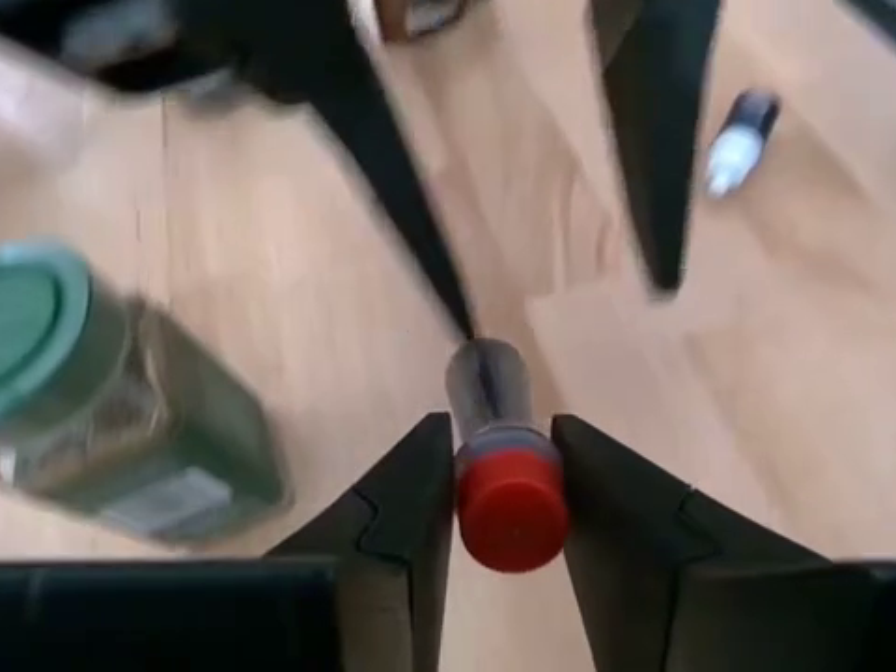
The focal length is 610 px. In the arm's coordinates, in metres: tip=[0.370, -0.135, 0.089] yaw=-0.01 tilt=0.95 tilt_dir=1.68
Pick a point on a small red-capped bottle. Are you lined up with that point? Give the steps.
Small red-capped bottle: at (512, 506)
Where the gripper would land if it went straight down: (505, 447)
Offset right in the picture ≈ 0.002 m
Offset up in the picture ≈ -0.018 m
Picture right, in the arm's axes = (cos(yaw), sin(yaw)) = (cos(-0.01), sin(-0.01)) = (1.000, -0.010)
Picture up, in the arm's axes = (-sin(yaw), cos(yaw)) = (0.010, 1.000)
Move = offset right * picture right + offset up * picture up = 0.002 * (1.000, -0.010) + (-0.018) * (0.010, 1.000) = (0.002, -0.018) m
Target = tip + move = (0.370, -0.135) + (0.002, -0.018) = (0.372, -0.153) m
Distance to move = sqrt(0.002^2 + (-0.018)^2) = 0.018 m
Lined up (within 0.02 m)? 0.018 < 0.02, so yes
